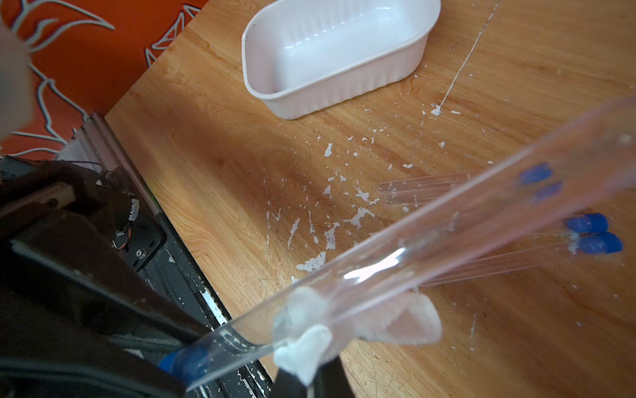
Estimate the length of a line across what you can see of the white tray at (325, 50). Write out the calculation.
True size ≈ 23.8 cm
Edges: (242, 59), (420, 59)
Size in the image = 420 - 242 = 178 px
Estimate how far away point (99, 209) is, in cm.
12.7
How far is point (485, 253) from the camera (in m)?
0.219
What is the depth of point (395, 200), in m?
0.257
